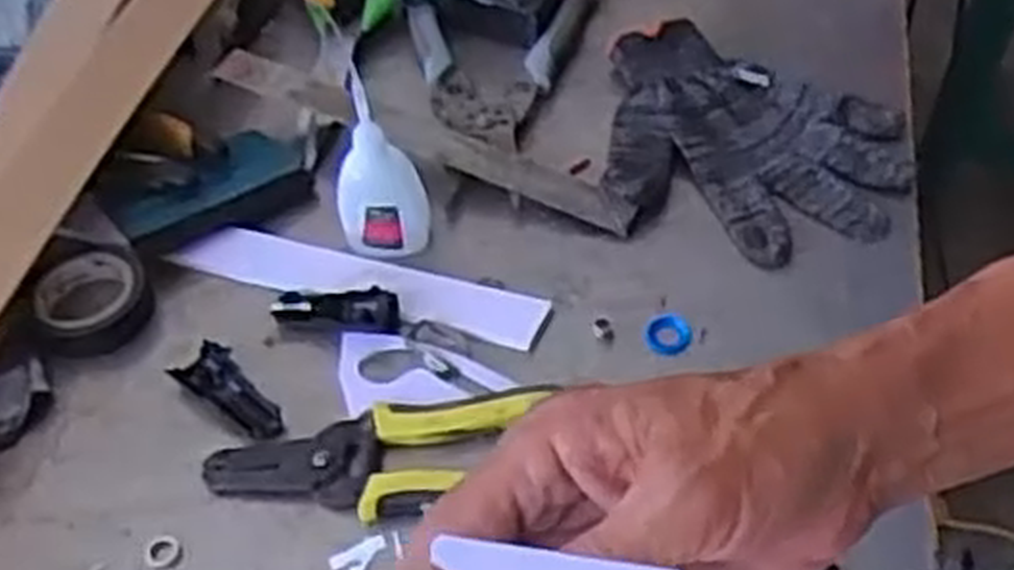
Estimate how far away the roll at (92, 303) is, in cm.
63.0
